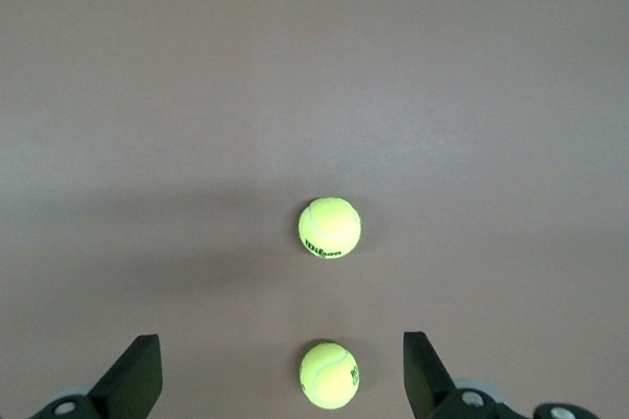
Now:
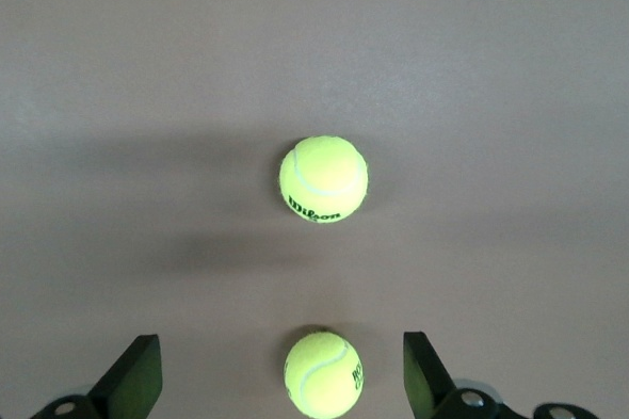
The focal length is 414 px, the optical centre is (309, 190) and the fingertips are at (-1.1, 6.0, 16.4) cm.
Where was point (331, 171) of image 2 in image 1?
[335, 221]
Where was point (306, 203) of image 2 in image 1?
[318, 243]
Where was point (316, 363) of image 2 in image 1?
[323, 363]
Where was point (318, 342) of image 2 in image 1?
[325, 349]
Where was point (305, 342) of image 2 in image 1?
[315, 349]
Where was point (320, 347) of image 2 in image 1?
[327, 351]
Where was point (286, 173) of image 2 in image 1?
[303, 223]
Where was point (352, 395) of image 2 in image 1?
[350, 389]
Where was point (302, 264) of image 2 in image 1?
[311, 291]
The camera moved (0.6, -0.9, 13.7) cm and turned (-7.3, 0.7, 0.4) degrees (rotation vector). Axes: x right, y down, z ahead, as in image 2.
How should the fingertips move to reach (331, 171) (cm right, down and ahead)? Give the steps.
In image 1: (335, 221)
Lens distortion: small
Without the rotation = (335, 221) rotated by (7.3, -0.7, -0.4) degrees = (330, 168)
Shift in y = 168 − 171 = -3 px, too small to triangulate
Depth by eye ≈ 29.8 cm
Right of the camera = (x − centre x) × depth ÷ focal length = (331 − 309) × 29.8 ÷ 414 = 1.6 cm
Down from the camera = (y − centre y) × depth ÷ focal length = (171 − 190) × 29.8 ÷ 414 = -1.4 cm
Offset = (right, down, depth) − fingertips = (1.6, -1.4, 29.8) − (-1.1, 6.0, 16.4) = (2.7, -7.4, 13.4) cm
Would closing now pinch that exact spot? no
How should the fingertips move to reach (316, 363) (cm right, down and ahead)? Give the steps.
In image 1: (323, 363)
Lens distortion: small
Without the rotation = (323, 363) rotated by (7.3, -0.7, -0.4) degrees = (318, 304)
Shift in y = 304 − 363 = -59 px
Pixels from centre = 304 − 190 = 114 px
Depth = (focal length × move down − pixels from centre × move ahead) ÷ shift = (414 × (-0.9) − 114 × 13.7) ÷ (-59) = (-372.6 − 1561.8) ÷ (-59) = -1934.4 ÷ (-59) = 32.8 cm
Right of the camera = (x − centre x) × depth ÷ focal length = (316 − 309) × 32.8 ÷ 414 = 0.6 cm
Down from the camera = (y − centre y) × depth ÷ focal length = (363 − 190) × 32.8 ÷ 414 = 13.7 cm
Offset = (right, down, depth) − fingertips = (0.6, 13.7, 32.8) − (-1.1, 6.0, 16.4) = (1.7, 7.7, 16.4) cm
Would closing now pinch that exact spot? no
